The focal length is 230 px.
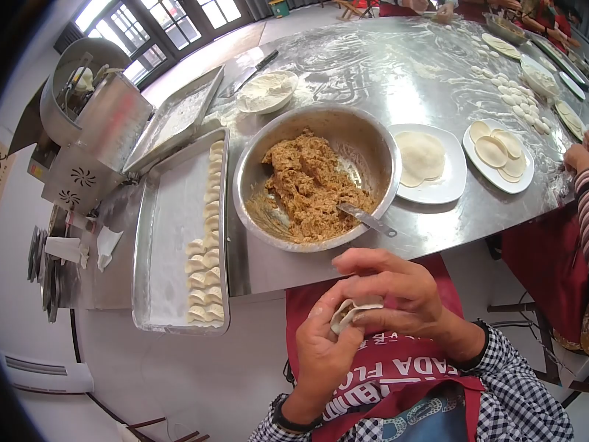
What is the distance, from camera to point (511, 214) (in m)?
0.281

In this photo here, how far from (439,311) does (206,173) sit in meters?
0.561

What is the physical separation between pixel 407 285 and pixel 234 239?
37.2 cm

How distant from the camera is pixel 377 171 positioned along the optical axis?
1.234ft

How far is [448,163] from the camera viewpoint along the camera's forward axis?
34.8 cm

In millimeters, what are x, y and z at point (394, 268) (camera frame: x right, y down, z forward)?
(91, 43, 188)

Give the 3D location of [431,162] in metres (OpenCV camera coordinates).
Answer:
(0.249, -0.111, 0.349)

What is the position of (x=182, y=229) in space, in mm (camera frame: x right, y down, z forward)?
(-279, 18, 513)

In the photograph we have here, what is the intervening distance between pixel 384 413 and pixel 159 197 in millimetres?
714

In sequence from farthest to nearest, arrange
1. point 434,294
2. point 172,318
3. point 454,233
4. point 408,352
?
point 172,318
point 454,233
point 408,352
point 434,294

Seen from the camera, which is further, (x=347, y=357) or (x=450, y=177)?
(x=450, y=177)

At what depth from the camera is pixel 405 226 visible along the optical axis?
13.93 inches

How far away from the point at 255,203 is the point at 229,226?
104mm

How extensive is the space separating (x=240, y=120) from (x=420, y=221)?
51.1 centimetres

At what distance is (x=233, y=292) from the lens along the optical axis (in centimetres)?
43.9

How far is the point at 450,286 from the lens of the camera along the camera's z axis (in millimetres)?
369

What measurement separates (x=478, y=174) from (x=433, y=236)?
16.9 cm

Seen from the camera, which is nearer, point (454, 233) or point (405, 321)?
point (405, 321)

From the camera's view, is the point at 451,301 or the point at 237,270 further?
the point at 237,270

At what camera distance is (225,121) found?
1.880ft

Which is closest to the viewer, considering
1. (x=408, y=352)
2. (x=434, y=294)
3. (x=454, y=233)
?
(x=434, y=294)

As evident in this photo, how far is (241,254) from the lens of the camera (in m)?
0.470

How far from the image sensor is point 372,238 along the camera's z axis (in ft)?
1.228
